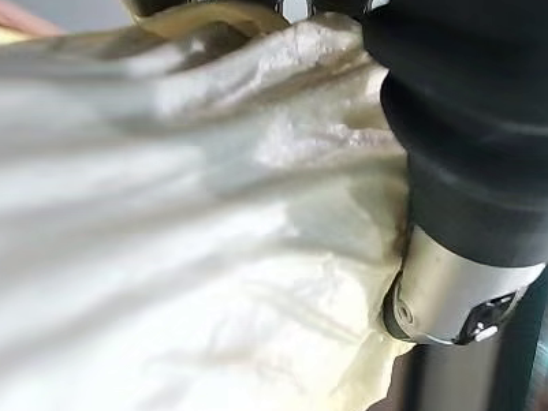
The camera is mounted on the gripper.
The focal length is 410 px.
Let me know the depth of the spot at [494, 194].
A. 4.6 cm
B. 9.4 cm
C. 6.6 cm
B

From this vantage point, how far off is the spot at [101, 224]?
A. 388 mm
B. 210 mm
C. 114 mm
C

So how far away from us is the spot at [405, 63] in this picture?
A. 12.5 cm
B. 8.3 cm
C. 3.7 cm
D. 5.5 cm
B

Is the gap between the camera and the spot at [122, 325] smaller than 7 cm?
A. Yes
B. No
B

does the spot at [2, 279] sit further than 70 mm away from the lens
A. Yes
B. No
A

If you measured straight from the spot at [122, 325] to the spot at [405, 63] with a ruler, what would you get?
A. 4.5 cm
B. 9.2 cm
B

